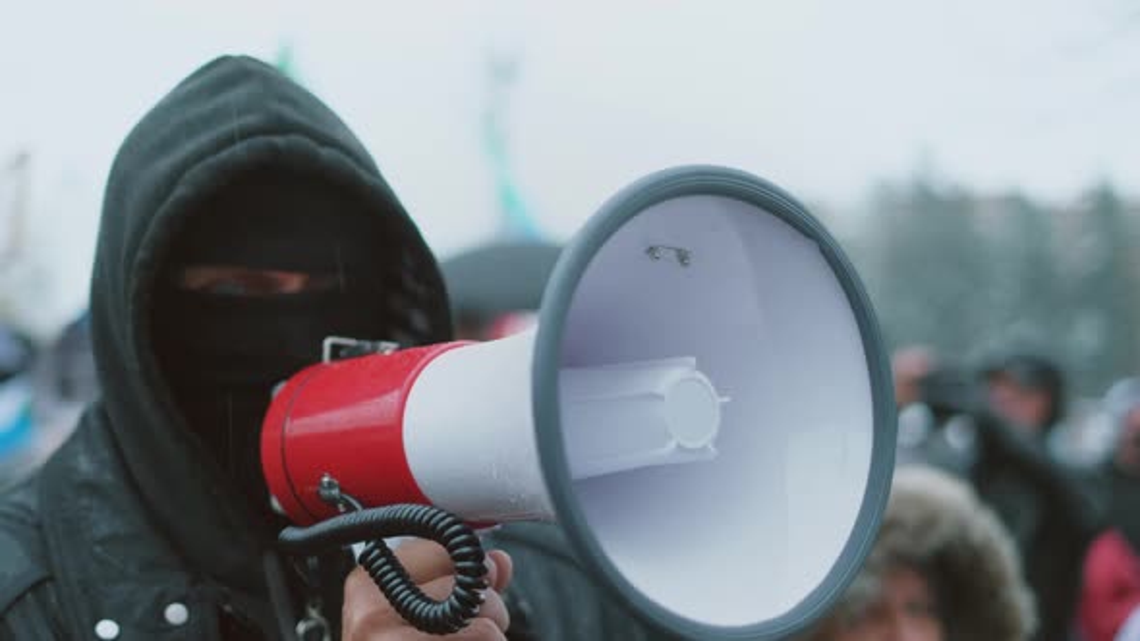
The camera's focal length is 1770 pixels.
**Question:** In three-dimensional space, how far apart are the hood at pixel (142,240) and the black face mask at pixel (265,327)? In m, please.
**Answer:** Around 0.11 m.

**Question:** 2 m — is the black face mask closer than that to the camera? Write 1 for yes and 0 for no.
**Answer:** 1

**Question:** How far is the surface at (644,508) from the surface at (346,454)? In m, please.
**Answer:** Around 0.20 m.

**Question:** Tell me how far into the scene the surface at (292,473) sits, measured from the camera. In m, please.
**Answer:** Around 1.21 m.

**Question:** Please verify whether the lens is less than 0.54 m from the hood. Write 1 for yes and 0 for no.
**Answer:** 0

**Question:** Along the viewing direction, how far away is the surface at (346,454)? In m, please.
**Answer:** Around 1.15 m.

